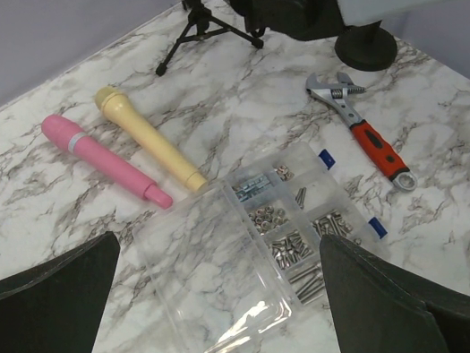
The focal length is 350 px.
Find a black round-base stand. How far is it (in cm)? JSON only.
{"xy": [365, 47], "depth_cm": 62.2}
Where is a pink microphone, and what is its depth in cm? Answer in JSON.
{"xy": [64, 133], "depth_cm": 50.7}
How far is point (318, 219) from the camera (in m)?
0.48
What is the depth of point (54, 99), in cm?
59.1
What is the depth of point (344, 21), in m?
0.28
